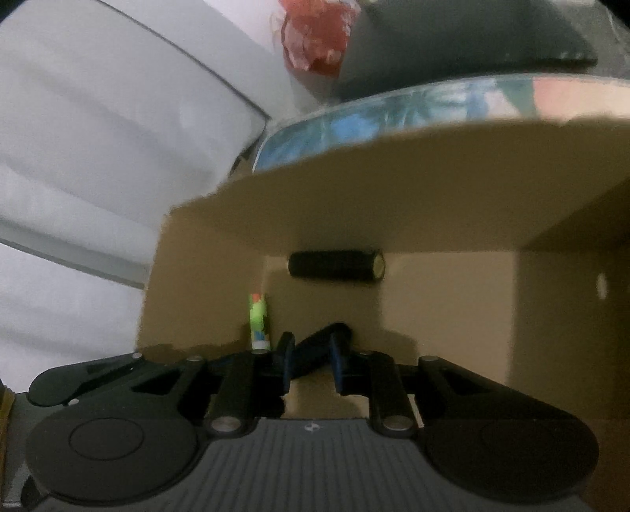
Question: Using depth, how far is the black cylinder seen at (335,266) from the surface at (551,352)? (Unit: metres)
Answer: 0.153 metres

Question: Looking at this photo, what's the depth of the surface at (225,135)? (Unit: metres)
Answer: 1.038 metres

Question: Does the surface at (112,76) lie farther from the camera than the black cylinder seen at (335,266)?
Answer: yes

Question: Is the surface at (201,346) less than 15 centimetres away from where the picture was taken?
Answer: no

